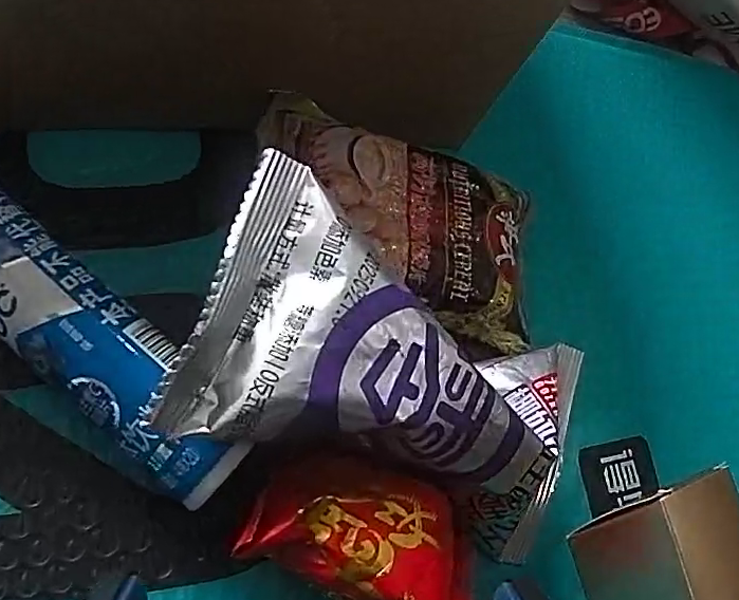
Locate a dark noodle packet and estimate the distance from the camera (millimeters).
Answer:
(423, 218), 186 millimeters

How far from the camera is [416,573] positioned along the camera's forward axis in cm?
13.7

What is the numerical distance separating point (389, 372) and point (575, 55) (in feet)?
0.850

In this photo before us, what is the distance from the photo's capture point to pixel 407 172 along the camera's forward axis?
0.193 m

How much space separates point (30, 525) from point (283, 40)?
0.482 feet

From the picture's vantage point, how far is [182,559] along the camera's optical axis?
5.84 inches

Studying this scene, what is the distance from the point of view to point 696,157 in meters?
0.322

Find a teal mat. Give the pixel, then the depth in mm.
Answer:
(687, 249), 283 mm

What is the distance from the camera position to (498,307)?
184 mm

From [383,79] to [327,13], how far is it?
0.038m

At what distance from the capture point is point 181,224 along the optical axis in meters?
0.190

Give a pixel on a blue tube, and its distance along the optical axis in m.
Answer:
(32, 292), 0.136 m

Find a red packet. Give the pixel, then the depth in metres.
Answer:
(381, 556), 0.136 metres

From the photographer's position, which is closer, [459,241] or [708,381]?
[459,241]

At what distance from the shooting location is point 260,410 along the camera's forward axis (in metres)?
0.127

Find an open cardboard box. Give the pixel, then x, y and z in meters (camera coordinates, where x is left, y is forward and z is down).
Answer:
(148, 6), at (0.055, 0.150, -0.079)

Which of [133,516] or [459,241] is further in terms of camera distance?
[459,241]

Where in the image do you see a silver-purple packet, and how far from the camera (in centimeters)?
(359, 344), 13.3 centimeters

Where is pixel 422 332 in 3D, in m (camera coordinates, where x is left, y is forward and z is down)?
(-0.011, 0.140, 0.007)

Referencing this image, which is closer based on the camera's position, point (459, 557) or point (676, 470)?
point (459, 557)

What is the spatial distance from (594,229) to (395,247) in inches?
4.81

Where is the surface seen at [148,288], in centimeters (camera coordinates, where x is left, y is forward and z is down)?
(6.2, 17.7, -0.4)

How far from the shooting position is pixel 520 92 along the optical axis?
0.284 metres
